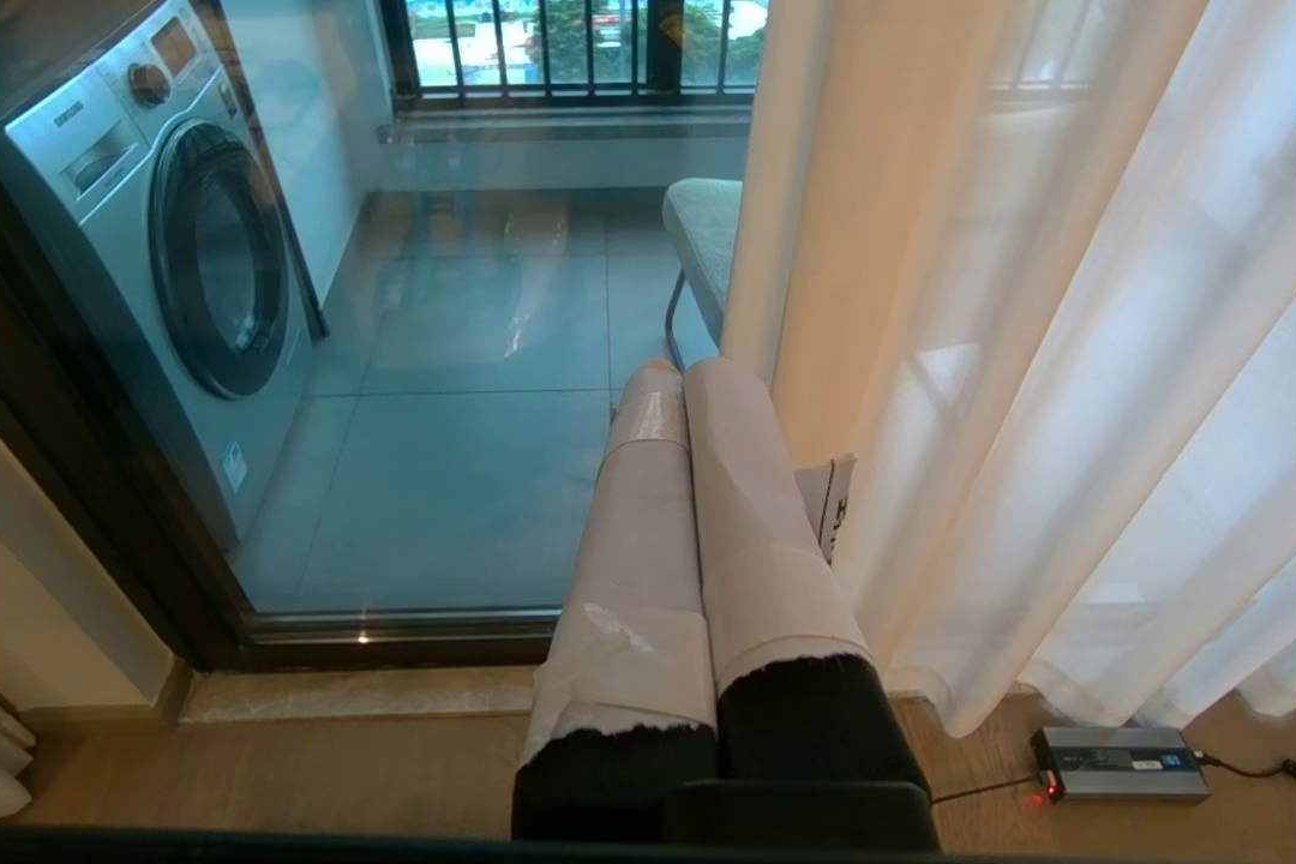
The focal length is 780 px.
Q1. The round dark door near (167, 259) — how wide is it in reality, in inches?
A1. The breadth of the round dark door near (167, 259) is about 5 inches.

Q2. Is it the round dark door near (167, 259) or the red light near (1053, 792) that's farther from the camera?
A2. When the round dark door near (167, 259) and the red light near (1053, 792) are compared by camera distance, the farther is the red light.

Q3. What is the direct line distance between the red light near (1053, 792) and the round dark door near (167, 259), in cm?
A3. A string stretched from the red light near (1053, 792) to the round dark door near (167, 259) would measure 140 centimeters.

